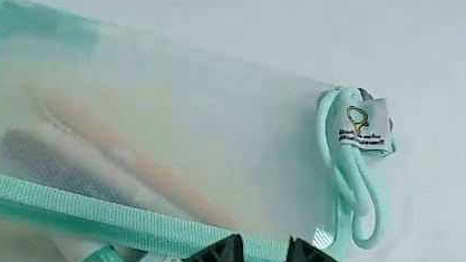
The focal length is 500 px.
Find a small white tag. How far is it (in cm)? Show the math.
Position in the image: (363, 120)
Edges: (337, 124), (389, 124)
Apparent size = 389 - 337 = 52 px
Real size: about 2.9 cm
Distance = focal length * real size / apparent size = 500 * 2.9 / 52 = 27.9 cm
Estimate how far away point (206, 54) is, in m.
0.325
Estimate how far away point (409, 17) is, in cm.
40.0
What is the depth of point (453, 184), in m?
0.330
